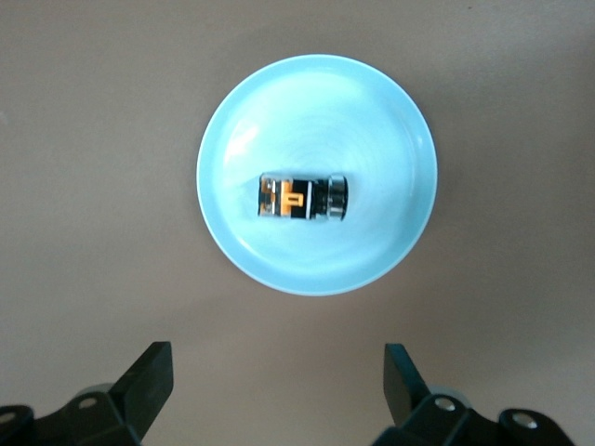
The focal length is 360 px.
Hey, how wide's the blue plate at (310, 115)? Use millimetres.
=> 184
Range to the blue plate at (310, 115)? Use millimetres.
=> 279
